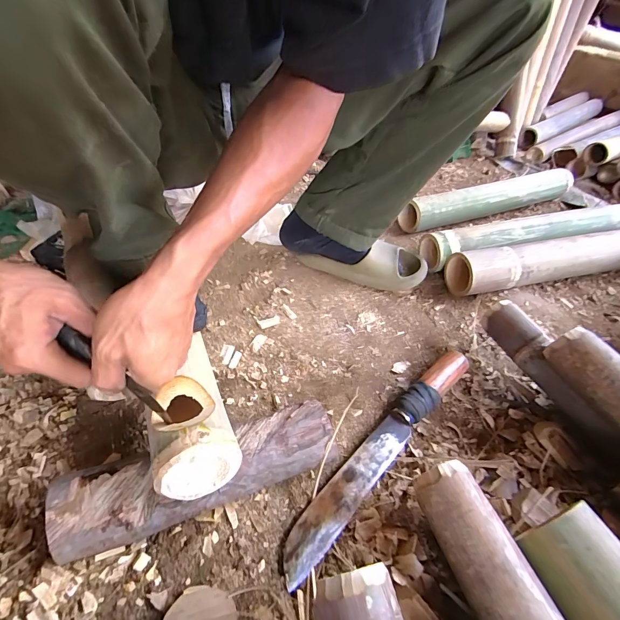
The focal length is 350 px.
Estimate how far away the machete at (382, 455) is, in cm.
41.4
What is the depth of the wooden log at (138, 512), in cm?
36.3
